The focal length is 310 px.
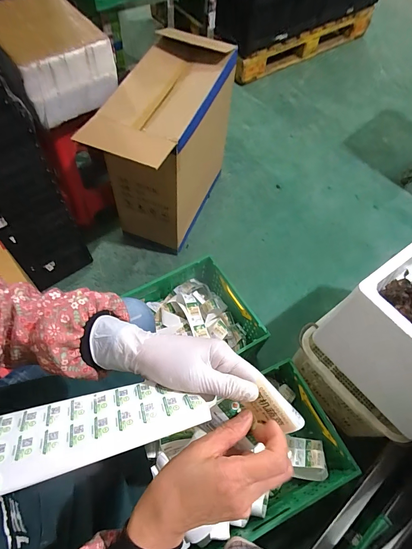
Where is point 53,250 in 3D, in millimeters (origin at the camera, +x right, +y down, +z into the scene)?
(-552, -71, 1121)

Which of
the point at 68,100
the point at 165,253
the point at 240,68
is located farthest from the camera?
the point at 240,68

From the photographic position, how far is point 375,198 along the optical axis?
1.671 m

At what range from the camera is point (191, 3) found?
5.574 ft

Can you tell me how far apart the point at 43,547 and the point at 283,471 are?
288 mm

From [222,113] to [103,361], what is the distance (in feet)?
4.177

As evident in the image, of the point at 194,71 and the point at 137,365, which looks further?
the point at 194,71

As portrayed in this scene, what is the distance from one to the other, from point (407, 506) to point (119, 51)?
237.6cm

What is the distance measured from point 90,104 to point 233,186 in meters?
0.764

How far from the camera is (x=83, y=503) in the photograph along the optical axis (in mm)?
366

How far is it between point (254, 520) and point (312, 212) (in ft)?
4.452

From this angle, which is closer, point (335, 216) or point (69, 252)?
point (69, 252)

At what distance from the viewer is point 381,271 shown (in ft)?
2.390

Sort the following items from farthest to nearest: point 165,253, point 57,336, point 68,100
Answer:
point 165,253
point 68,100
point 57,336

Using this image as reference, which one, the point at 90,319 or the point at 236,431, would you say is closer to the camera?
the point at 236,431

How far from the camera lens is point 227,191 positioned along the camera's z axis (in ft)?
5.469

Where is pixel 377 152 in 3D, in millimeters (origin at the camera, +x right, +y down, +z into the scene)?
(917, -615, 1863)

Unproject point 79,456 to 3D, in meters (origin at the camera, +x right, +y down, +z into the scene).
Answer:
(-0.097, 0.140, 0.205)

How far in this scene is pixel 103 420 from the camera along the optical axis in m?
0.232

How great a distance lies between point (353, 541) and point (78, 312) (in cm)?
96.3

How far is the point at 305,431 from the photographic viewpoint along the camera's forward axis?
100.6 centimetres

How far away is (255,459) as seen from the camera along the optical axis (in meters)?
0.211

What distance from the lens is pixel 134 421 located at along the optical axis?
0.752ft
